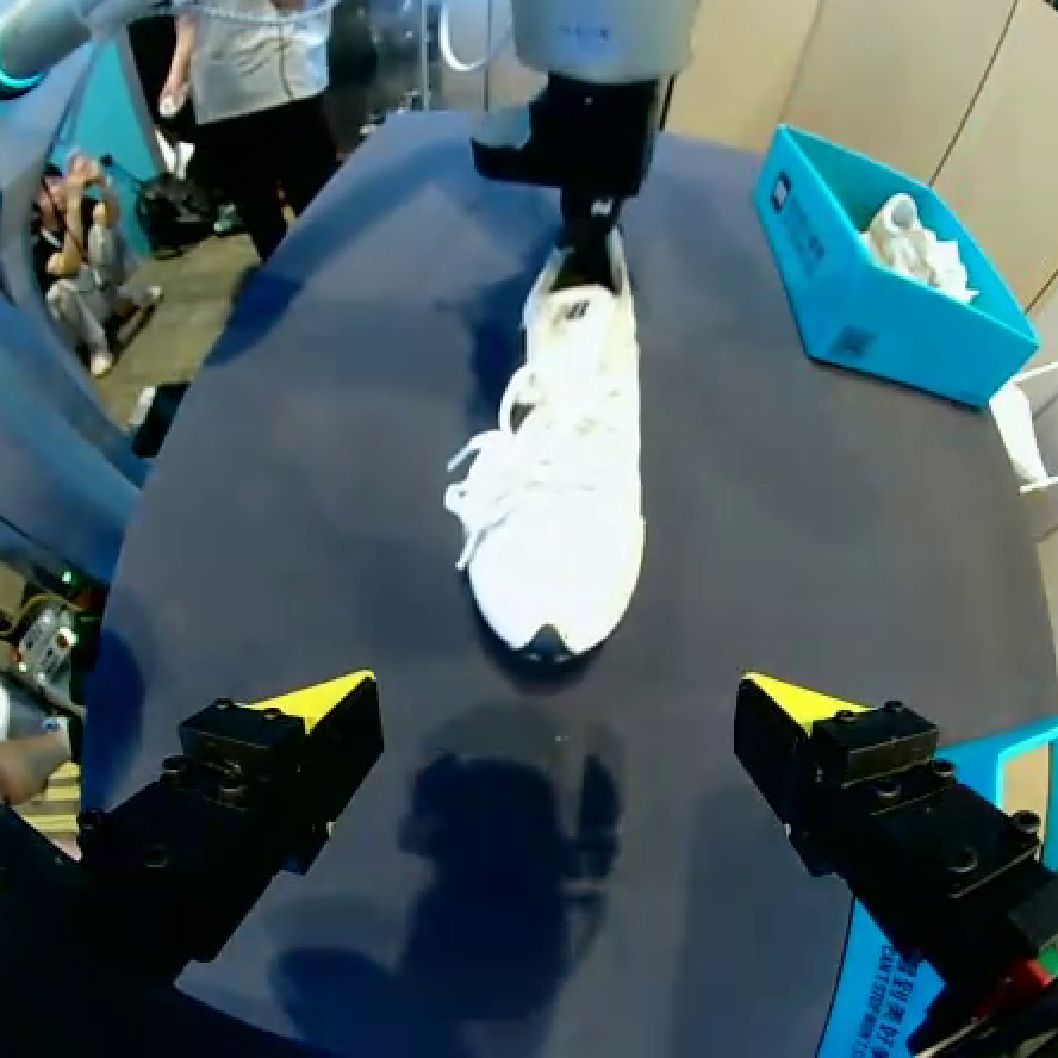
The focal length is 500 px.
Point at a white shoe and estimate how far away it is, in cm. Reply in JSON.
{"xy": [544, 503], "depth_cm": 25.2}
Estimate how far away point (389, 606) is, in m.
0.334
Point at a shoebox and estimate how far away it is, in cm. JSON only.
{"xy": [873, 320], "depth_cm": 41.6}
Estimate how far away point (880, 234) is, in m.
0.542
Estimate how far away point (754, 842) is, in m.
0.275
